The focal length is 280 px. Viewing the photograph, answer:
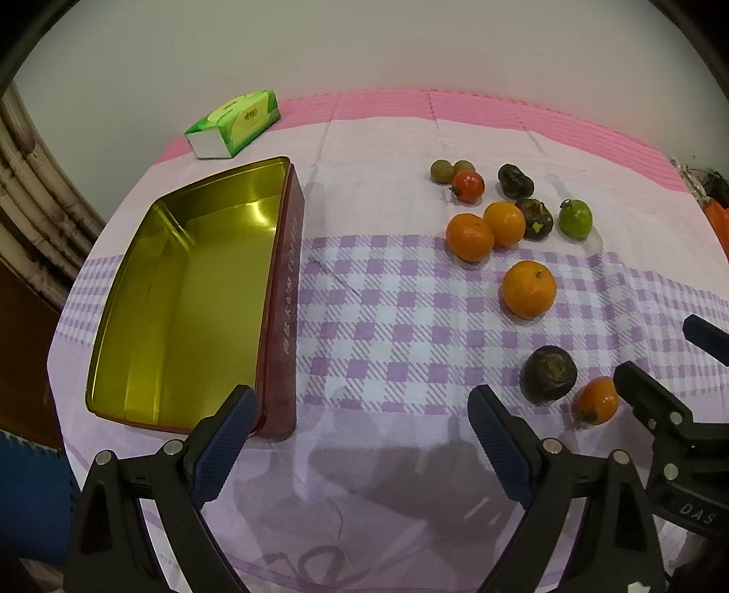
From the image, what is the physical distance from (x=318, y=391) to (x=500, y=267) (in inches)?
6.45

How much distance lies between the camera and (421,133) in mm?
310

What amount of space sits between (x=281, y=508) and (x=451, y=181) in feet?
1.011

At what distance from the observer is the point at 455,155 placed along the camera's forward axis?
27.9 cm

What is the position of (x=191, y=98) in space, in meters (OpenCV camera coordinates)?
(-0.385, -0.475, 0.404)

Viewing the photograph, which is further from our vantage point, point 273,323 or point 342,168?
point 342,168

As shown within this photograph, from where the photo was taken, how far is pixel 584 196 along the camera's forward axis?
0.232 metres

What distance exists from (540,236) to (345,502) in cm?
25.3

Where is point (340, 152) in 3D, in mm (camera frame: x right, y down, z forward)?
(-27, -192, 302)

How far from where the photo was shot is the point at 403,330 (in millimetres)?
185

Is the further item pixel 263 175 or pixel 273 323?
pixel 263 175

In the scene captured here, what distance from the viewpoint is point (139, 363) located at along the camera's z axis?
7.68 inches

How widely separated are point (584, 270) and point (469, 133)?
237 mm

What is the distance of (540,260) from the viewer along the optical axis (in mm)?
201

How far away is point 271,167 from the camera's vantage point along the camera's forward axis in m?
0.234

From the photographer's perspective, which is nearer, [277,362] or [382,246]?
[277,362]

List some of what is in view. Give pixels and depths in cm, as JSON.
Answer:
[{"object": "gold-lined maroon tin", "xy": [283, 292], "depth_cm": 17.3}]

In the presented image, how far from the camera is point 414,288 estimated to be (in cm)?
20.0
